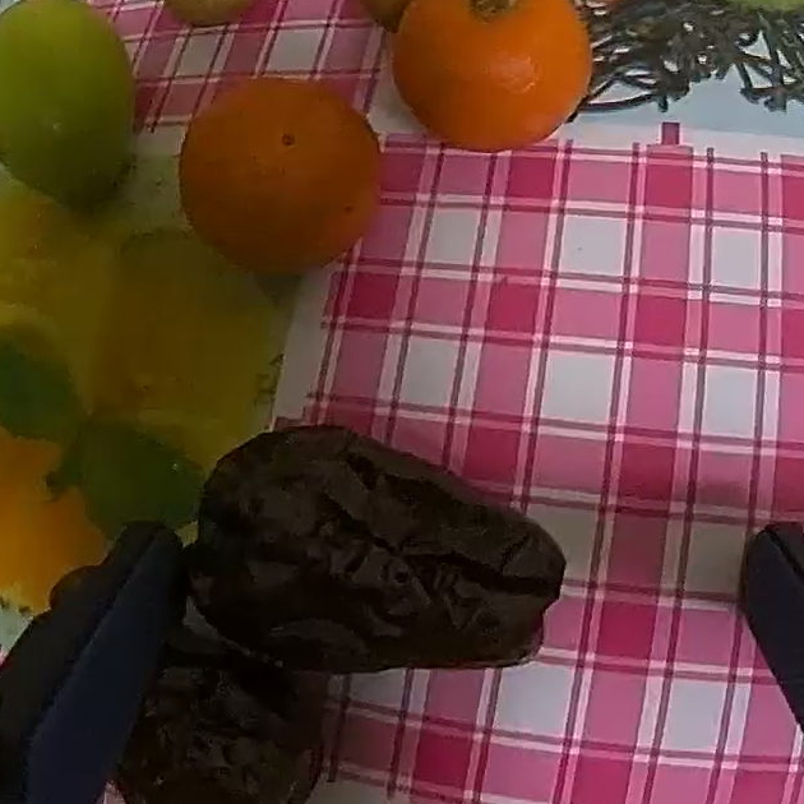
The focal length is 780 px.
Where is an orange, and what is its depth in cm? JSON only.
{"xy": [281, 158], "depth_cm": 12.5}
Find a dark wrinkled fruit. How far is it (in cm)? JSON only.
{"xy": [345, 557], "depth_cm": 10.2}
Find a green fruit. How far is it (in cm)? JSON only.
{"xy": [54, 84], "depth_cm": 14.2}
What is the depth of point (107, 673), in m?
0.08
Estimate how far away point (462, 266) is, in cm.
14.3
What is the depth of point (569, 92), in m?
0.13
